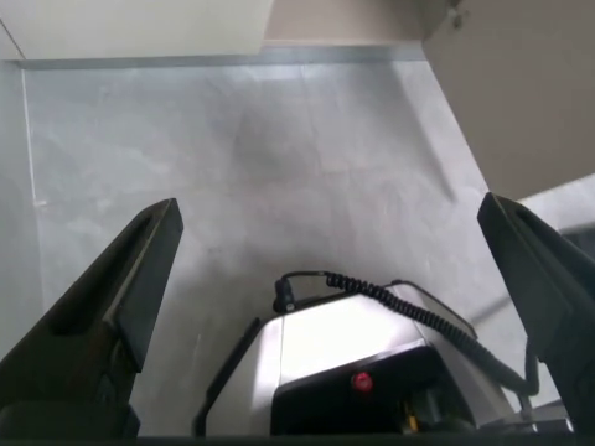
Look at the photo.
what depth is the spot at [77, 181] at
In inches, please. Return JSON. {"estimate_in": 27.9}
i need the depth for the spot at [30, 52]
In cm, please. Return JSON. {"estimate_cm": 59.4}
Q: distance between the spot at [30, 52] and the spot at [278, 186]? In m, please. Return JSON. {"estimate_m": 0.451}
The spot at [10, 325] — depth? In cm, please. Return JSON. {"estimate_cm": 54.2}
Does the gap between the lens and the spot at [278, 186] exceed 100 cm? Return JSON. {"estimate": false}
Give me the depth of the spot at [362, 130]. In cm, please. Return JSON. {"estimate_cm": 90.3}
